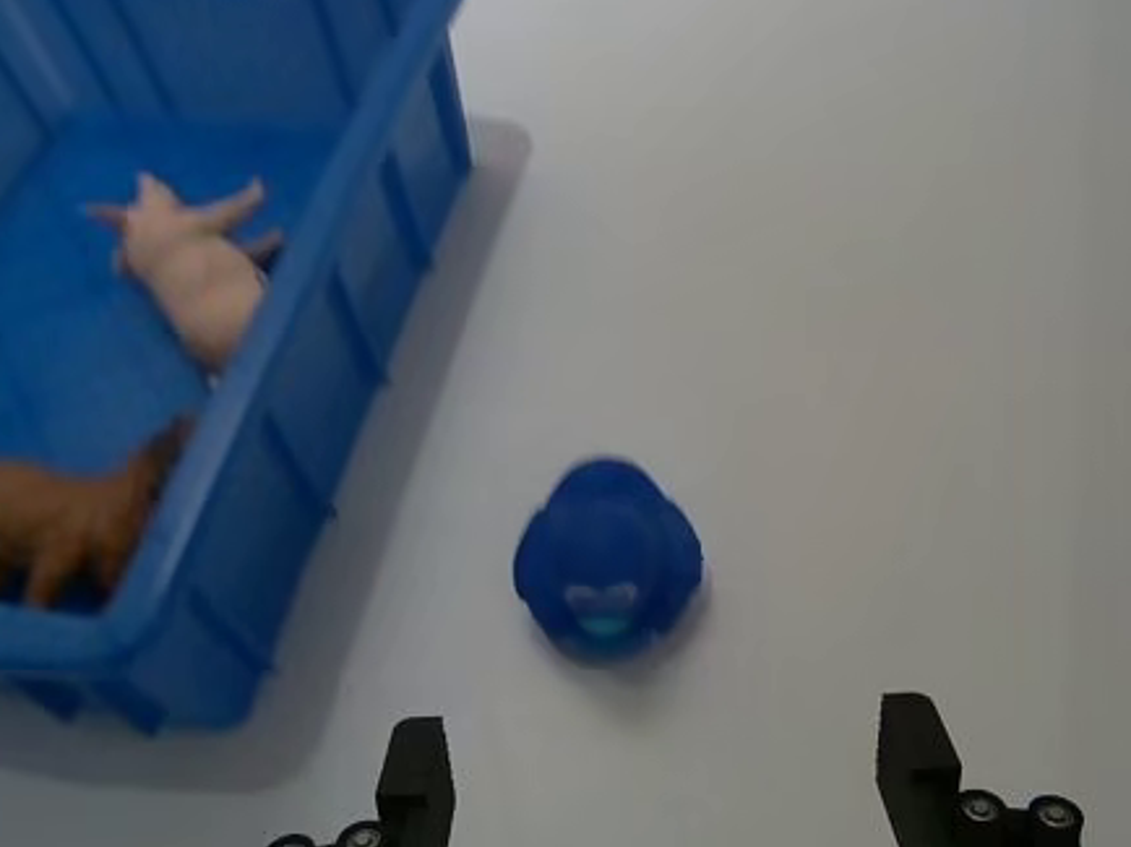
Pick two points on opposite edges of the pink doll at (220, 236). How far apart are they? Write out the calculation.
Actual size ~ 4.7 cm
Edge pixels: (150, 295), (264, 200)
Size in pixels = sqrt((264 - 150)**2 + (295 - 200)**2) = 148 px
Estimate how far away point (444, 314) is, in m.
0.33
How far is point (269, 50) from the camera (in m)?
0.34
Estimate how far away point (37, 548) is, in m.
0.25
